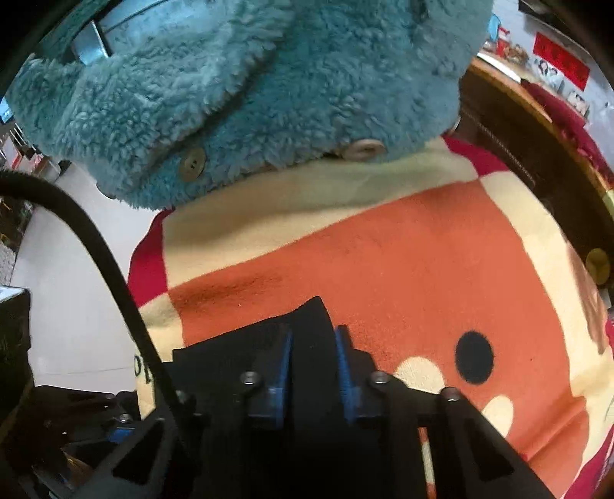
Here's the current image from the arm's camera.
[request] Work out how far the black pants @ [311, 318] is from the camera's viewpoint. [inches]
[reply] Estimated at 5.1 in.
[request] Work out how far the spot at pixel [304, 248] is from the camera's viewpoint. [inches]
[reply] Estimated at 5.8 in.
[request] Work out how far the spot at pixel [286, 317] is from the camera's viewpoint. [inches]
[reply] Estimated at 5.2 in.
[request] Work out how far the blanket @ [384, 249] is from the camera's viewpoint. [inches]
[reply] Estimated at 5.5 in.
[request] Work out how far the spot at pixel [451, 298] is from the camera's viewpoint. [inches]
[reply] Estimated at 4.8 in.
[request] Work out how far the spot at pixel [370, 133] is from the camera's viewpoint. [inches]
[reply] Estimated at 4.6 in.
